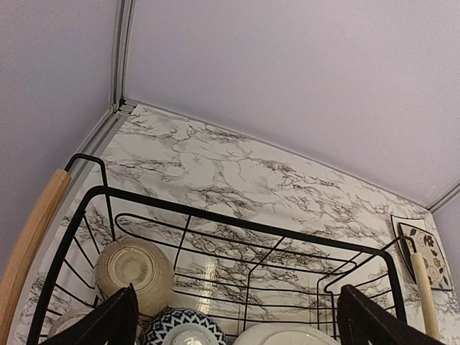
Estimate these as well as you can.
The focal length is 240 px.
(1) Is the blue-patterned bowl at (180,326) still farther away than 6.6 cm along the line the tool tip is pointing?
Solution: yes
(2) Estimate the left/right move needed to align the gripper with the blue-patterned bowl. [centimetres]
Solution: left by 6.6 cm
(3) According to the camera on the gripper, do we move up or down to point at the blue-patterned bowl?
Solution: down
